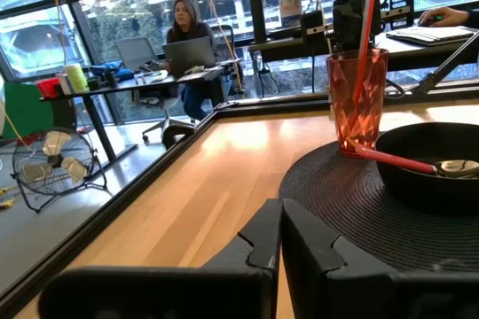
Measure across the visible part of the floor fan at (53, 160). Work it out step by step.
True span ~ 55.4 cm
Endpoints: (44, 134), (65, 194)
Apparent span = sqrt((65 - 44)**2 + (194 - 134)**2) = 64 px
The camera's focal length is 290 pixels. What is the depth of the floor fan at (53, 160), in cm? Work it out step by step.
Depth = focal length * true span / apparent span = 290 * 55.4 / 64 = 251.0 cm
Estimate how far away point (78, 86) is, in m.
2.33
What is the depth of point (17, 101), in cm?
321.2
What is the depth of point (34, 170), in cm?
238.3
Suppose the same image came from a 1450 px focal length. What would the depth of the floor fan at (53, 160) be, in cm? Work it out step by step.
Depth = focal length * true span / apparent span = 1450 * 55.4 / 64 = 1255.2 cm
